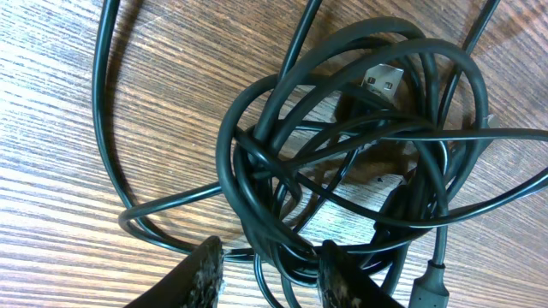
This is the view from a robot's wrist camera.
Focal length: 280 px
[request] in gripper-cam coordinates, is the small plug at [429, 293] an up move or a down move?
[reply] down
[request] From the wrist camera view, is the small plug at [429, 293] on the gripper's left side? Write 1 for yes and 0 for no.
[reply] 0
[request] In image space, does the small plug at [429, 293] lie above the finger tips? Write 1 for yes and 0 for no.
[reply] 0
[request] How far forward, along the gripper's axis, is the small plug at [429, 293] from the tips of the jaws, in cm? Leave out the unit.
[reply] 1.1
